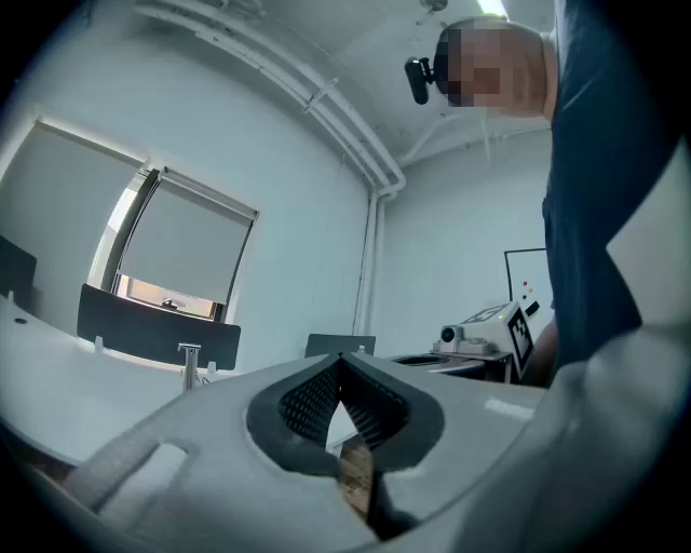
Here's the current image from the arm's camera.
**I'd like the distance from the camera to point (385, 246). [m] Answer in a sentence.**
From where the picture was taken, point (385, 246) is about 1.81 m away.

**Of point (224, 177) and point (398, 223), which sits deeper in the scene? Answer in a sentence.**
Of point (224, 177) and point (398, 223), the one with the larger depth is point (398, 223).

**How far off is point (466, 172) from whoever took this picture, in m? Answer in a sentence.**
The distance from the camera to point (466, 172) comes out to 1.41 m.

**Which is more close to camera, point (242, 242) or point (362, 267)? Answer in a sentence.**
Of point (242, 242) and point (362, 267), the one in front from the camera's view is point (242, 242).

